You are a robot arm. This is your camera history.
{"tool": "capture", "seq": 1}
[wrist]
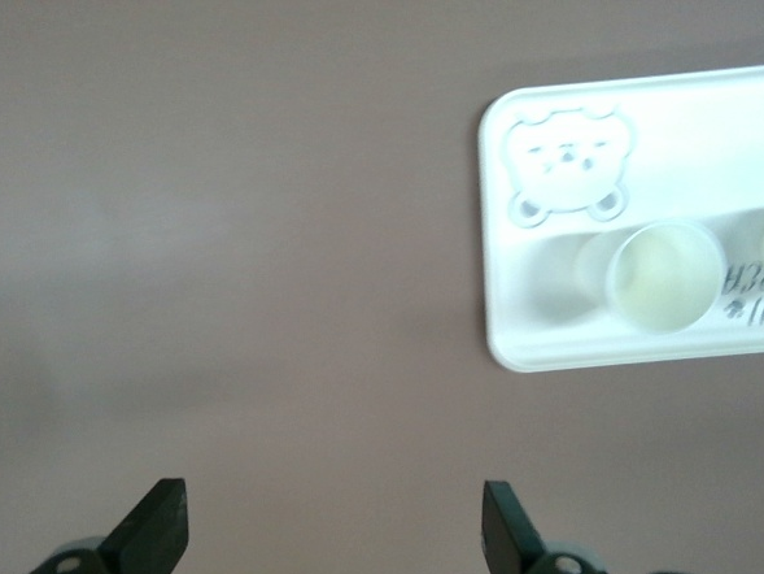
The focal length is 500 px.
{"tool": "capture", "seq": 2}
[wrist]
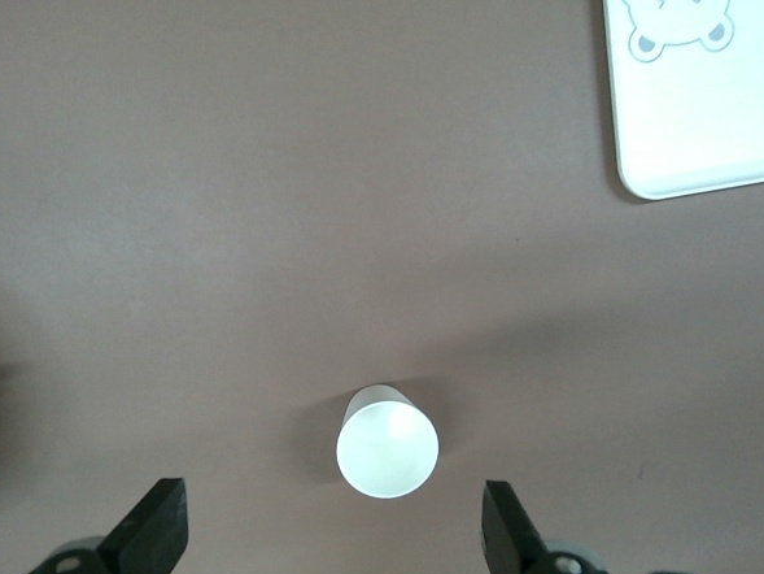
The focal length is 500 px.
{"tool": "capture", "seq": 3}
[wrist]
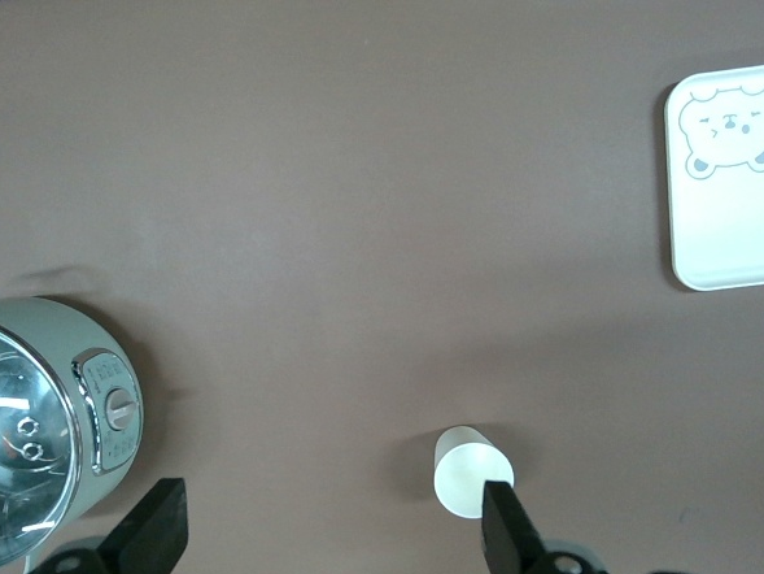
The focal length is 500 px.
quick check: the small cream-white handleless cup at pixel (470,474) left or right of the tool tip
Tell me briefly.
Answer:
Right, I think.
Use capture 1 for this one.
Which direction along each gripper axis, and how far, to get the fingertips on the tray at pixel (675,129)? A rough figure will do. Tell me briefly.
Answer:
Move 25cm right, 19cm up and 24cm forward.
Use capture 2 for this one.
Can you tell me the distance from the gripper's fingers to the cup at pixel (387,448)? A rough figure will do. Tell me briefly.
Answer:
It's 22cm.
